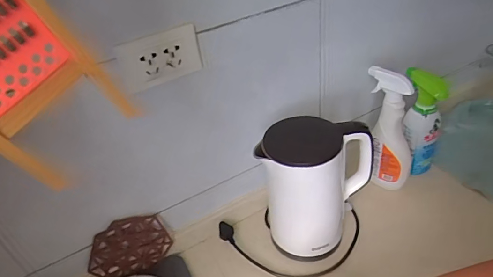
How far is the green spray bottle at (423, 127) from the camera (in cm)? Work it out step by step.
Opposite edges: (428, 71), (421, 174)
Real size ≈ 22.5 cm
Size in pixels = sqrt((428 - 421)^2 + (174 - 71)^2) = 103 px
Focal length ≈ 360 px
Depth = focal length * real size / size in pixels = 360 * 22.5 / 103 = 78.6 cm
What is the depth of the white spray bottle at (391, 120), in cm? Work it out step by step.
Opposite edges: (390, 70), (394, 189)
Real size ≈ 24.6 cm
Size in pixels = sqrt((394 - 390)^2 + (189 - 70)^2) = 119 px
Depth = focal length * real size / size in pixels = 360 * 24.6 / 119 = 74.4 cm
